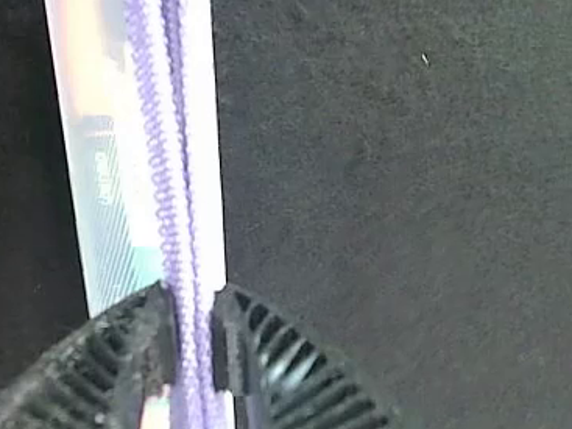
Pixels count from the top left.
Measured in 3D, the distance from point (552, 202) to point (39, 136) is 18.9cm.
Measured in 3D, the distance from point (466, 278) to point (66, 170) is 14.9cm.
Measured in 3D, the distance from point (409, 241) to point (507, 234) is 4.1cm.
